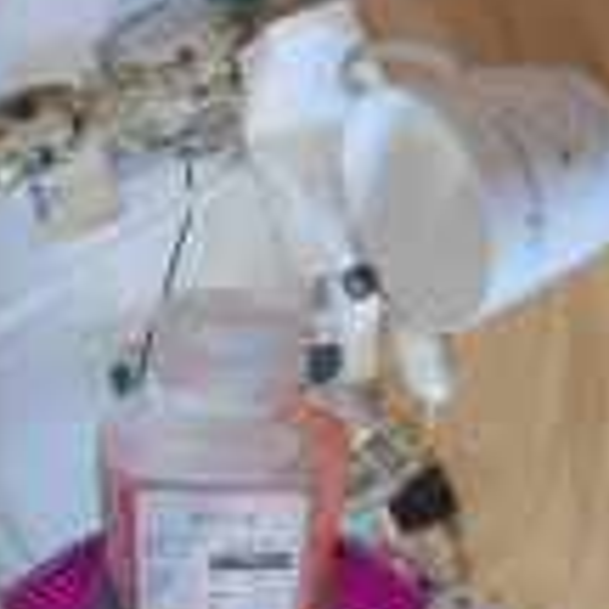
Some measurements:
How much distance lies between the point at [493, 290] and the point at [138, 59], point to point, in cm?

30.1 cm

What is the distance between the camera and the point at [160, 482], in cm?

9.3 cm

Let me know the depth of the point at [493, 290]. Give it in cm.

12.5 cm

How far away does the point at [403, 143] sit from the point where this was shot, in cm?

15.3 cm

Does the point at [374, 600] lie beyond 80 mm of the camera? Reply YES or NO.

YES

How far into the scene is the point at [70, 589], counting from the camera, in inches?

3.7 in

